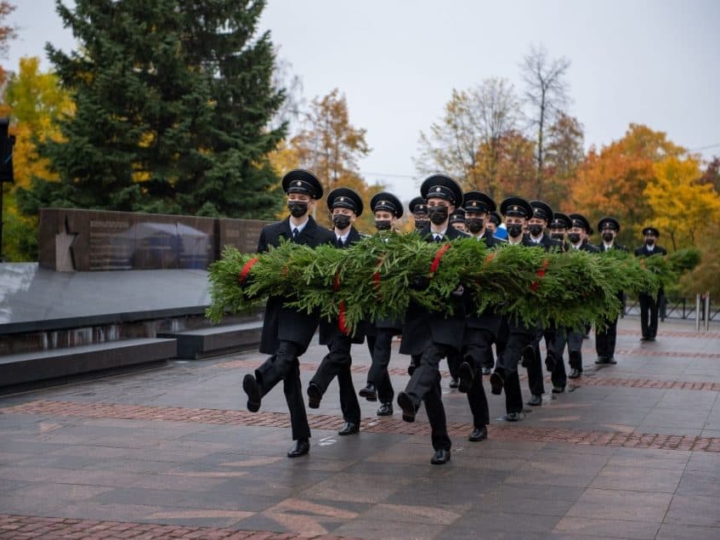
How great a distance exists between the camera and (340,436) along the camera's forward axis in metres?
9.12

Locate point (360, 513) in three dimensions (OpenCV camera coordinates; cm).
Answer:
(1, 150, 636)

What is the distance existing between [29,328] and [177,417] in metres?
3.39

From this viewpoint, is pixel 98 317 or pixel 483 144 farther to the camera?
pixel 483 144

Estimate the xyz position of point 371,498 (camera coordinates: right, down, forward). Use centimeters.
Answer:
(7, 150, 675)

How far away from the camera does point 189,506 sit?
650 cm

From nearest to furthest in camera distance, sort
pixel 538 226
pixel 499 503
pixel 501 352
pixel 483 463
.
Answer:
pixel 499 503, pixel 483 463, pixel 501 352, pixel 538 226

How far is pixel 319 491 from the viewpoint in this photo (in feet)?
22.8

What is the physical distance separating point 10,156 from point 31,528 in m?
14.8

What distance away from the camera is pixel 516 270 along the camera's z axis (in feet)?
26.4

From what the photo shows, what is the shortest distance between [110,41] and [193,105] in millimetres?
3213

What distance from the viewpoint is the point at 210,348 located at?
16.3 meters

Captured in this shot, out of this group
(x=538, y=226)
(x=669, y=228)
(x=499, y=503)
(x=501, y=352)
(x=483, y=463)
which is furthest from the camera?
(x=669, y=228)

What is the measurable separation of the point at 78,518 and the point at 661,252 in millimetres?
15649

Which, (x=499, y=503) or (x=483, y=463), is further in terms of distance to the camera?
(x=483, y=463)

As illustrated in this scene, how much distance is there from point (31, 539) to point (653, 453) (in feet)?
16.4

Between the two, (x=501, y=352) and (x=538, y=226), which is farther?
(x=538, y=226)

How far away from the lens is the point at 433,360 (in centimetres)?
783

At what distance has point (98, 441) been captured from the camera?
8767 millimetres

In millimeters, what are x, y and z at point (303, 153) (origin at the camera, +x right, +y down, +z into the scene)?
(-2611, -5420, 47930)

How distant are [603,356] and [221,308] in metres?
8.97

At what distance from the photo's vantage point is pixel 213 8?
35704 mm

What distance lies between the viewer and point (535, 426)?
32.2 ft
